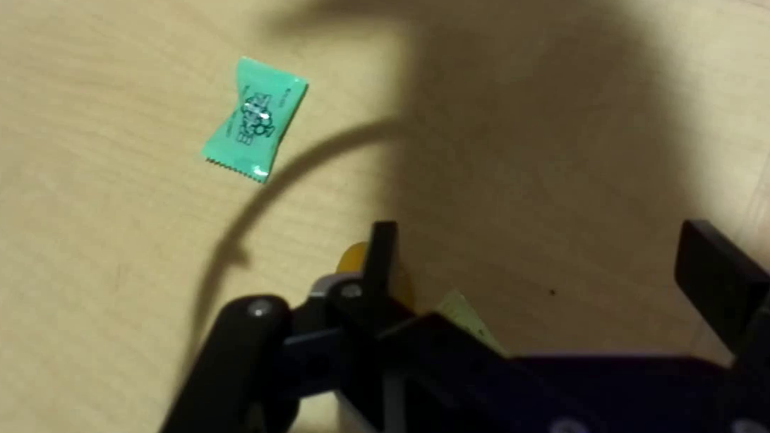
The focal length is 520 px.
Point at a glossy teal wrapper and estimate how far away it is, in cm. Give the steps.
Pixel: (256, 120)
Endpoints: (233, 171), (275, 69)
Span in pixels = √((275 − 233)² + (171 − 69)²) = 110 px
True span ≈ 5.7 cm
Depth = focal length × true span / span in pixels = 520 × 5.7 / 110 = 26.9 cm
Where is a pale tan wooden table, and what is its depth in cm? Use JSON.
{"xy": [75, 274], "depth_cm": 26.8}
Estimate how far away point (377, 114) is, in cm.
26.5
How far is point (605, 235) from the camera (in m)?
0.234
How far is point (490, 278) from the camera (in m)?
0.238
